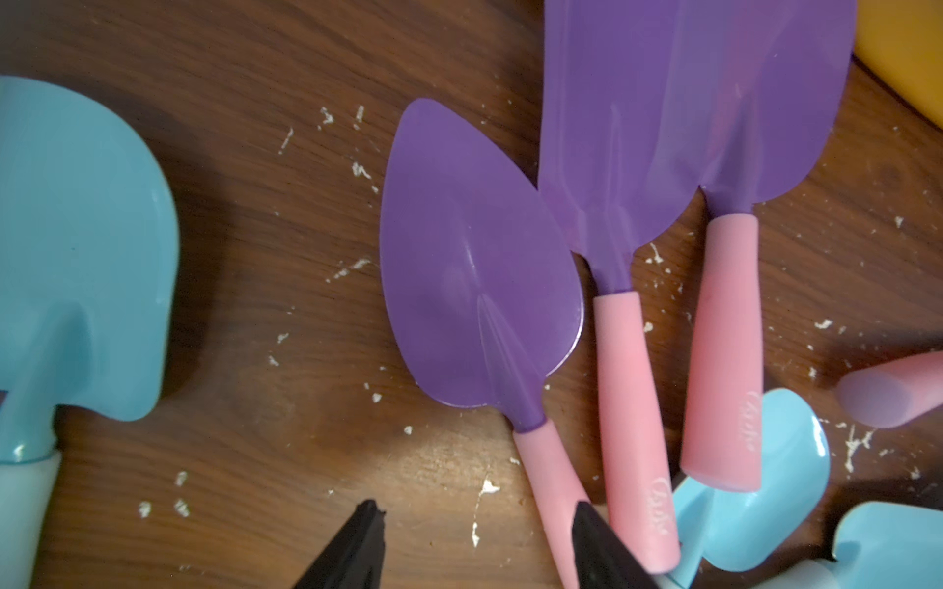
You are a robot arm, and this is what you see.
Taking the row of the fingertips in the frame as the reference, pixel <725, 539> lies below it.
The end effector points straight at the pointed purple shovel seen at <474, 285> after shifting 0.0 in to the right and 1.6 in up.
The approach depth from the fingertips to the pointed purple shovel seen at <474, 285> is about 2.1 in.
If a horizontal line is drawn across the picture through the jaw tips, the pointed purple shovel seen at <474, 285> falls above it.
